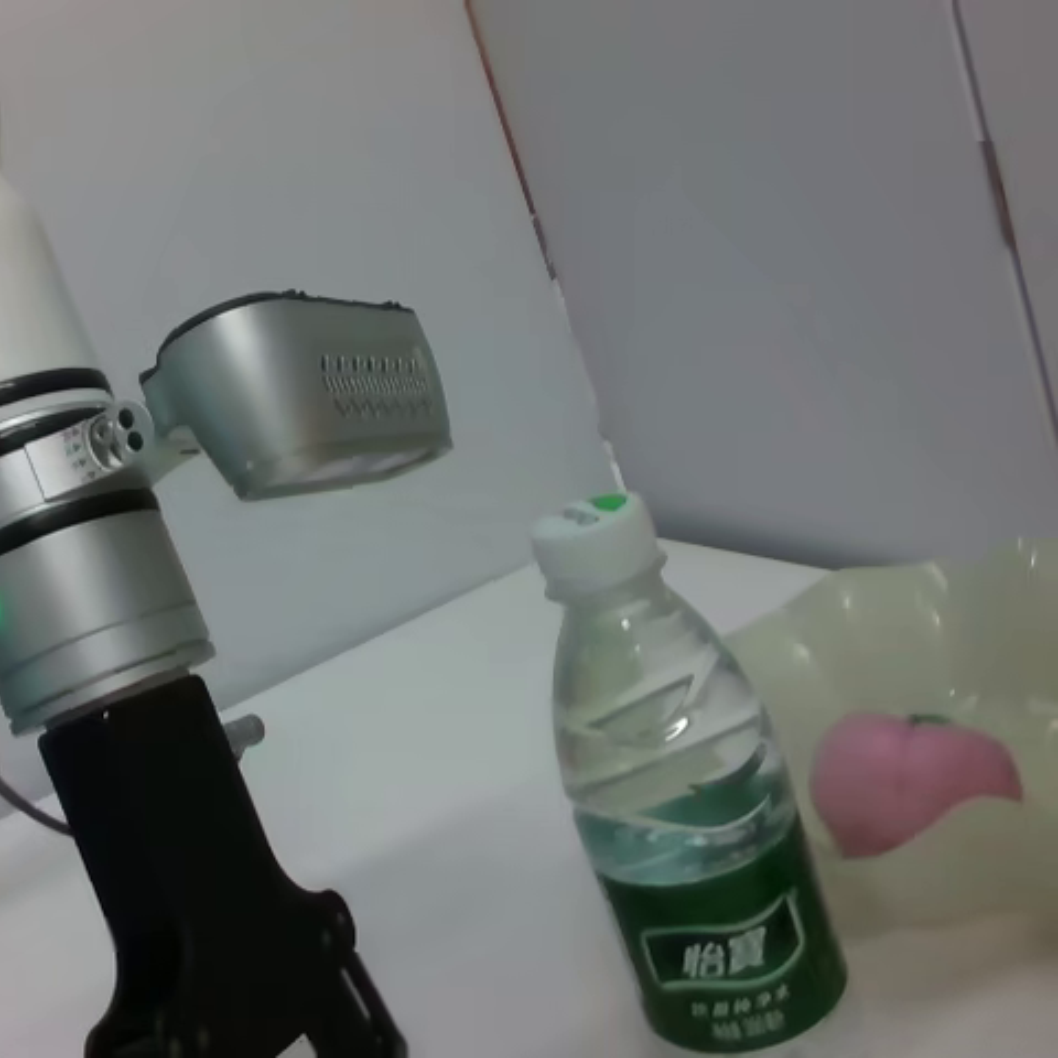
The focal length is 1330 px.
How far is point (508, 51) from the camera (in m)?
0.854
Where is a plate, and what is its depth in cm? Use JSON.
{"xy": [970, 642], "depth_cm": 54.2}
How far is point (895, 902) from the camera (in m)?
0.416
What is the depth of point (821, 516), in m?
0.749
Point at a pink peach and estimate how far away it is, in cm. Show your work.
Location: (909, 776)
Opposite edges: (816, 804), (988, 736)
Apparent size = sqrt((988 - 816)^2 + (804 - 736)^2) = 185 px
Actual size: about 6.0 cm
Distance from the camera = focal length * actual size / apparent size = 1330 * 6.0 / 185 = 43.1 cm
